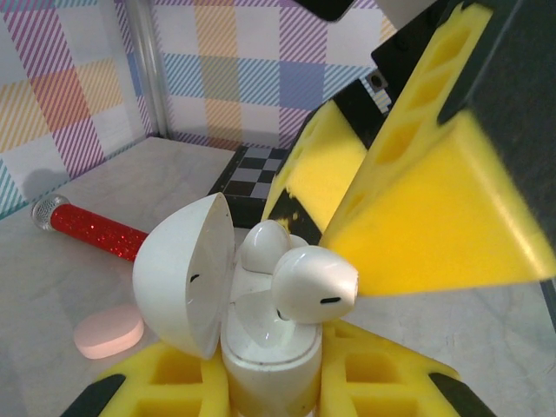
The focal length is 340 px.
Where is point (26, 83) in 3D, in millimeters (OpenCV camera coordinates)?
(-381, -194, 522)

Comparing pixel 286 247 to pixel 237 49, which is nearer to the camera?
pixel 286 247

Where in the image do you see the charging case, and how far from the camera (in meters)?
[265, 369], 0.059 meters

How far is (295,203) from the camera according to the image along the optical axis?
0.127 metres

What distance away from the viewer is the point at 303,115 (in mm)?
677

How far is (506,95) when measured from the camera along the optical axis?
5.5 centimetres

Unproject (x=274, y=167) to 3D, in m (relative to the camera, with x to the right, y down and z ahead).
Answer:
(0.002, -0.067, 0.540)

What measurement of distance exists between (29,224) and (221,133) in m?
0.418

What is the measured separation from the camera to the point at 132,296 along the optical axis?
377mm

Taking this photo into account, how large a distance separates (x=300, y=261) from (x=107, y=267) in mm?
415

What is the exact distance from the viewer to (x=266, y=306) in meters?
0.070

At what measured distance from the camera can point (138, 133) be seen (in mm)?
761

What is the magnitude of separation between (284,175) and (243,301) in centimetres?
7.2

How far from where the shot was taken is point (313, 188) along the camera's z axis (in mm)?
129

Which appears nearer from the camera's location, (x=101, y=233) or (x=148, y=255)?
(x=148, y=255)

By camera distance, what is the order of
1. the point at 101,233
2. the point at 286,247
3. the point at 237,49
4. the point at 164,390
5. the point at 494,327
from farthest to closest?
the point at 237,49
the point at 101,233
the point at 494,327
the point at 286,247
the point at 164,390

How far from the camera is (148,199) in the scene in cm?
54.3

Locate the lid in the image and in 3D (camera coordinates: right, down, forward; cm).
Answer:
[182,274], at (-1.6, 1.1, 6.0)

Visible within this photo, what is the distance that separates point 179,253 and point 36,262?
45.8 cm
